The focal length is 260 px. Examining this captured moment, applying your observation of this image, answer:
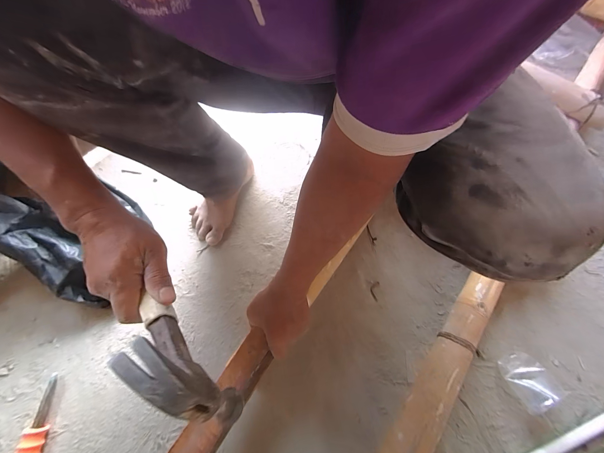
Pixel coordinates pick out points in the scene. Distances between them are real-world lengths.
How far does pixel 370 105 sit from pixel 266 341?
373mm

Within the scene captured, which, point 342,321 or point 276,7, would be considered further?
point 342,321

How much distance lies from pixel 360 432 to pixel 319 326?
0.18 m

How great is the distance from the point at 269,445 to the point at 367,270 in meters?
0.36

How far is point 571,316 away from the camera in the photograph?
20.26 inches

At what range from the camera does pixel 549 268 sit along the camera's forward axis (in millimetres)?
210

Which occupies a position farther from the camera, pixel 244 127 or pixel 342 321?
pixel 244 127

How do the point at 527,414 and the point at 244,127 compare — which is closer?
the point at 527,414

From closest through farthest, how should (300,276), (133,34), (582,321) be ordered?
(133,34) < (300,276) < (582,321)

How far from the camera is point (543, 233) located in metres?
0.20

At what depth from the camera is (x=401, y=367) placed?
1.568ft

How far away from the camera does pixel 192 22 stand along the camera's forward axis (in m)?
0.20

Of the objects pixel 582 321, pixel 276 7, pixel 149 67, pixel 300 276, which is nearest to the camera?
pixel 276 7

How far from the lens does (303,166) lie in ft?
2.17

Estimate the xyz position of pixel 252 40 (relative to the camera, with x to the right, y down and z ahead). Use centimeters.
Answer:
(-4.0, -14.9, 20.7)

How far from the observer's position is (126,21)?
0.674 ft

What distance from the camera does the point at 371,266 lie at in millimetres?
558

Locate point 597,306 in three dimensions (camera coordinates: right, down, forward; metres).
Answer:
(0.588, 0.159, 0.513)

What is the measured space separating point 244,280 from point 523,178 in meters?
0.48

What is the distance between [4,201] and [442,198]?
700 millimetres

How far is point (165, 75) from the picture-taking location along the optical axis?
25.1cm

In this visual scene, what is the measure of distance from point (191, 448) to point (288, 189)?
49.9 centimetres

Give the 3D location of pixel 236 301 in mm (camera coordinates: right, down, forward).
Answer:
(-133, 153, 525)
